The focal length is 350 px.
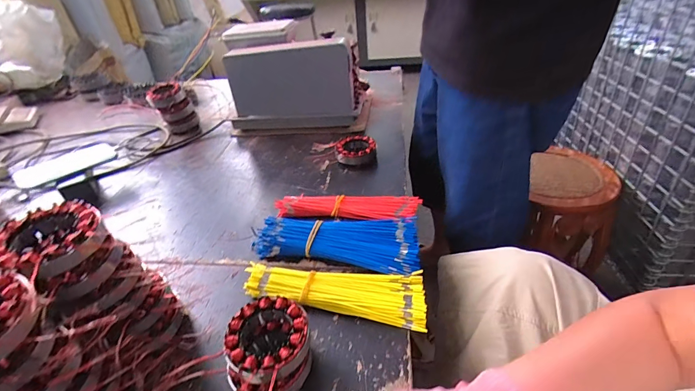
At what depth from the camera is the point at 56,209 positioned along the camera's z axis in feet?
1.187

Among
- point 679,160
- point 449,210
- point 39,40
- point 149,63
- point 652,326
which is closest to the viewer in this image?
point 652,326

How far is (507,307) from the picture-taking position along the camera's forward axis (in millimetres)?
456

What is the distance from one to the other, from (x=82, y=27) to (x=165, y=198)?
1.410 meters

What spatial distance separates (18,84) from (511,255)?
5.243 feet

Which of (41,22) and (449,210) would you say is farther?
(41,22)

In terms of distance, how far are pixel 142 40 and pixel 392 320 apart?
2230 mm

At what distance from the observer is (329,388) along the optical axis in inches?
14.88

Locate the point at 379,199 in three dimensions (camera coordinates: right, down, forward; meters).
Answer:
(0.055, 0.006, 0.607)

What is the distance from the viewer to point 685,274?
32.26 inches

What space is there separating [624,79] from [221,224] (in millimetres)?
1014

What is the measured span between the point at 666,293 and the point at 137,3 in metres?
2.473

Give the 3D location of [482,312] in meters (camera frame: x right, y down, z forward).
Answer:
(0.189, 0.164, 0.497)

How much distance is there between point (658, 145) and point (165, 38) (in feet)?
7.875

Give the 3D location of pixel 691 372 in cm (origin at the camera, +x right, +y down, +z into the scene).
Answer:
(26.5, 13.7, 27.2)

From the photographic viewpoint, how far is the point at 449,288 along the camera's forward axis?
1.873ft

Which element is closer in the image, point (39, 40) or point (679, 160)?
point (679, 160)

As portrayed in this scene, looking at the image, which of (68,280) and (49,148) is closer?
(68,280)

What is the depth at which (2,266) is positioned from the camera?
29.8 cm

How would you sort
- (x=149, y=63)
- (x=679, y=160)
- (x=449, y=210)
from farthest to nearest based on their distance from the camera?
(x=149, y=63) > (x=679, y=160) > (x=449, y=210)

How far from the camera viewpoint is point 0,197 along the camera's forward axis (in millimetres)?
740

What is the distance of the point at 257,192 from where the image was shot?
2.306 feet

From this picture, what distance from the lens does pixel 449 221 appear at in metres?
0.664
